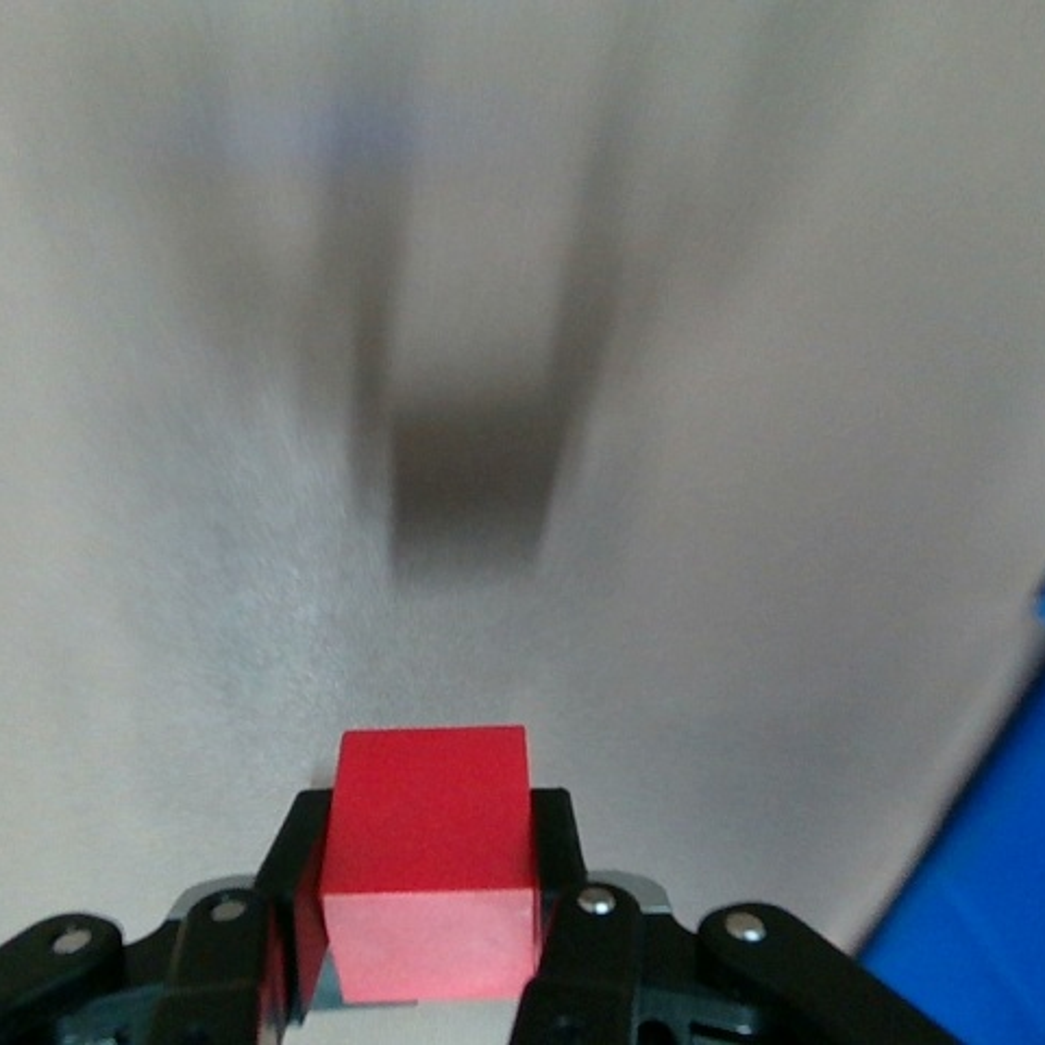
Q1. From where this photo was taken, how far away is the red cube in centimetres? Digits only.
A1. 14

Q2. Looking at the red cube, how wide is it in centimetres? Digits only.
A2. 3

